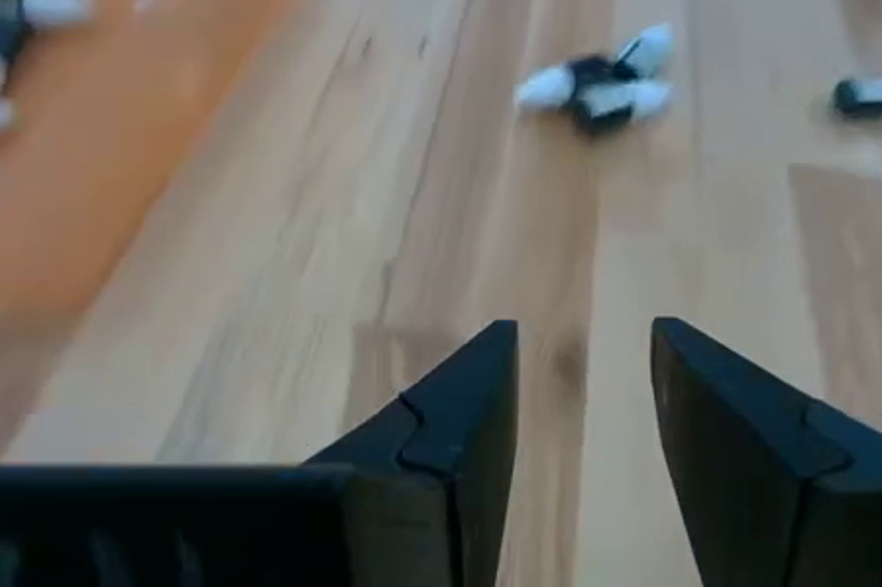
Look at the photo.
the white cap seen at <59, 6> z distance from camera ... 287 mm.
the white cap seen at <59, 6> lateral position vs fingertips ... Left: 226 mm.
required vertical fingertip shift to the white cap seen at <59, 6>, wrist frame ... Up: 58 mm.
